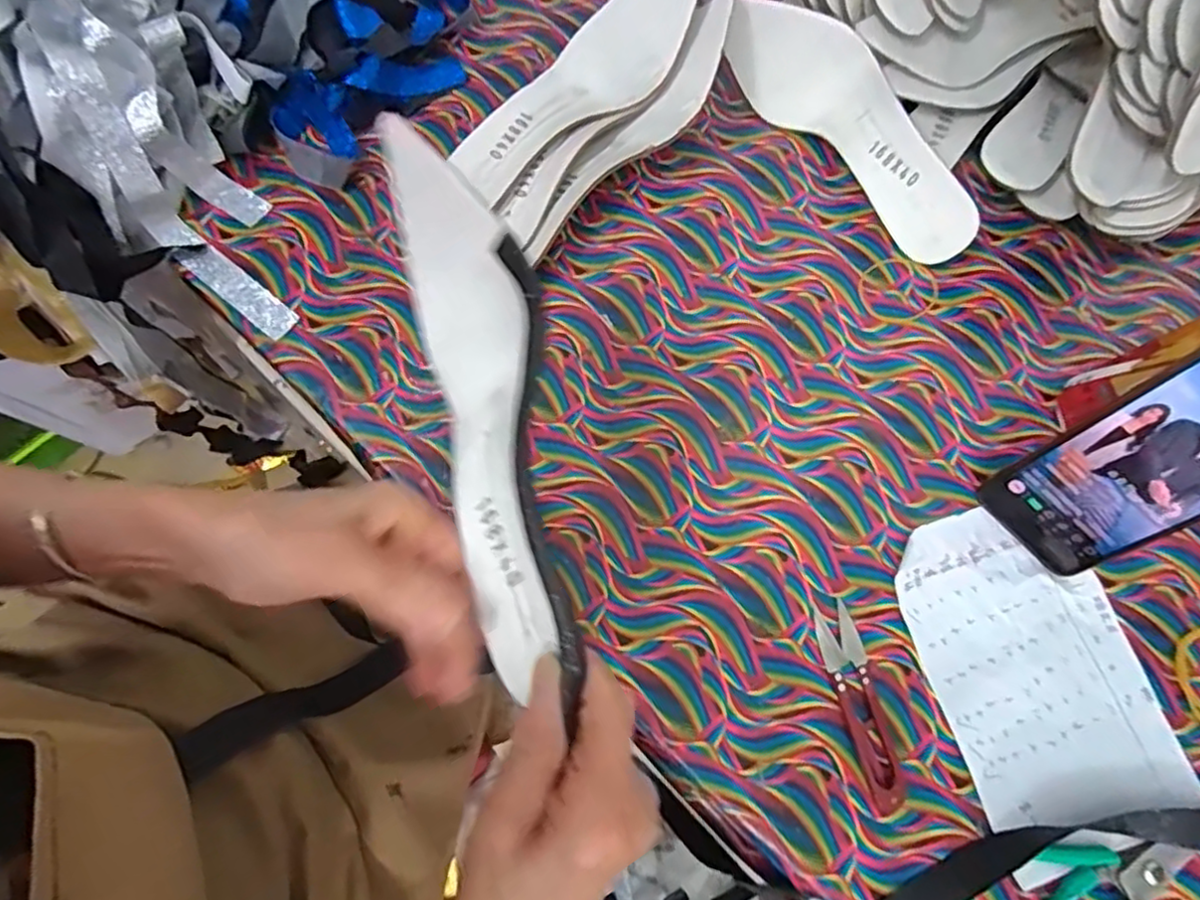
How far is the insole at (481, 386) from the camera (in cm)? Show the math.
Edge pixels: (446, 161), (568, 737)
True span ~ 26.8 cm
Span in the image = sqrt((568 - 446)**2 + (737 - 161)**2) = 589 px
Focal length ~ 640 px
Distance = focal length * true span / span in the image = 640 * 26.8 / 589 = 29.1 cm
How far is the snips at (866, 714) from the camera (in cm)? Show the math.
Edge pixels: (812, 599), (888, 815)
True span ~ 13.8 cm
Span in the image = sqrt((888 - 812)**2 + (815 - 599)**2) = 229 px
Distance = focal length * true span / span in the image = 640 * 13.8 / 229 = 38.6 cm
